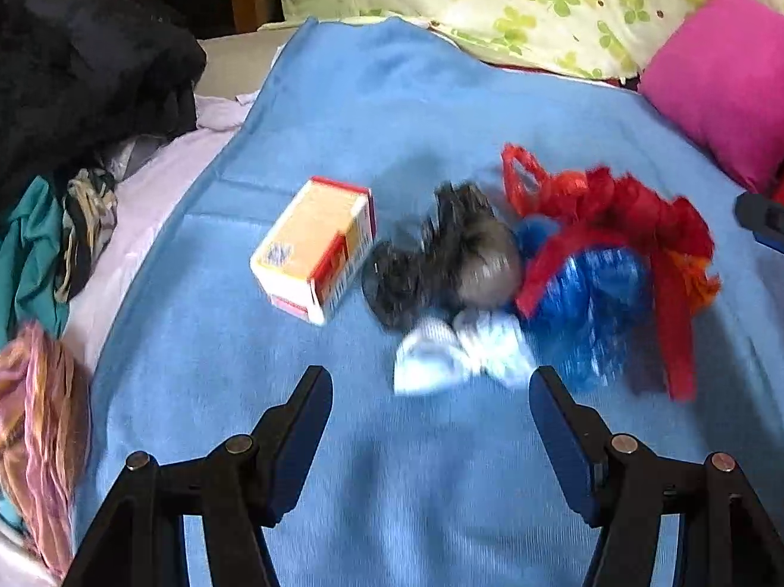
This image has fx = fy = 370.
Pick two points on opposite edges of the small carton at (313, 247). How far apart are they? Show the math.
True size ≈ 9.1 cm
Edges: (279, 307), (349, 185)
Size in pixels = sqrt((349 - 279)^2 + (307 - 185)^2) = 141 px
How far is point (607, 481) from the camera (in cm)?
6.5
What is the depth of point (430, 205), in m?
0.302
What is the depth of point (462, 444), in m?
0.180
